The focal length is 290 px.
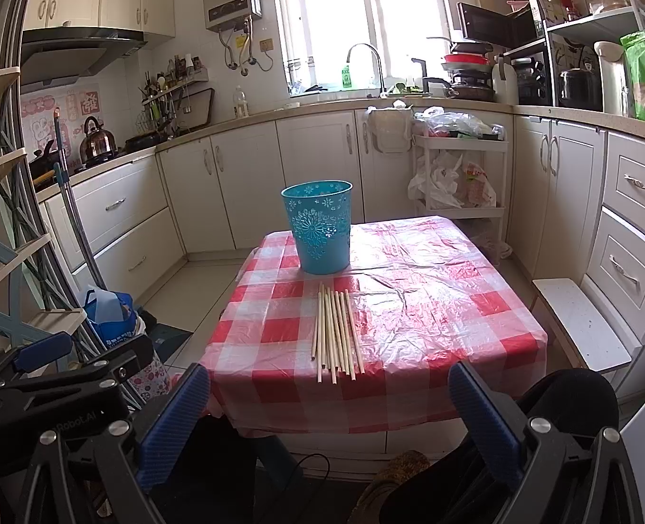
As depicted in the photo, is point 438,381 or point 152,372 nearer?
point 438,381

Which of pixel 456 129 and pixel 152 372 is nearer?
pixel 152 372

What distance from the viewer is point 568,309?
1.889 feet

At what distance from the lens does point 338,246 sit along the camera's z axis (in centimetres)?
55.5

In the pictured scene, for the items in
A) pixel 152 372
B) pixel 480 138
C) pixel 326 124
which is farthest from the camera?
pixel 326 124

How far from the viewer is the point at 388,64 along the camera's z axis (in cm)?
153.9

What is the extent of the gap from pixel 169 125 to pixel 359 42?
4.445 feet

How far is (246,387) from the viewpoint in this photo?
0.356 m

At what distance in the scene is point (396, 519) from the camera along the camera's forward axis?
0.316m

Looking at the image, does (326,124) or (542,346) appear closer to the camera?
(542,346)

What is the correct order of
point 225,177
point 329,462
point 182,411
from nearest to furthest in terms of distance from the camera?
point 182,411 → point 329,462 → point 225,177

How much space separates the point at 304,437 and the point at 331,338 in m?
0.454

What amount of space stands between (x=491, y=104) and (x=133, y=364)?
148.3cm

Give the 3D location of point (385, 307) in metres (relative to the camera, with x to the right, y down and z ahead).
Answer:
(0.100, 0.072, 0.454)

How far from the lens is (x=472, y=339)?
353 millimetres

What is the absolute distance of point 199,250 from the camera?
172.4 centimetres

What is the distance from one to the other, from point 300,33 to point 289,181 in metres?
1.135

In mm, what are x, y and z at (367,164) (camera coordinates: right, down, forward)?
(206, -458, 1304)

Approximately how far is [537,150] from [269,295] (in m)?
1.136

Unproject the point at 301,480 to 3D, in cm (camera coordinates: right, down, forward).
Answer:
(-5.4, 52.6, 56.6)

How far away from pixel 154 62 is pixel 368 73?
5.191 ft

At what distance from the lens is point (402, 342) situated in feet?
1.228

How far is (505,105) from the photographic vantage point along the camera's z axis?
1.018 m
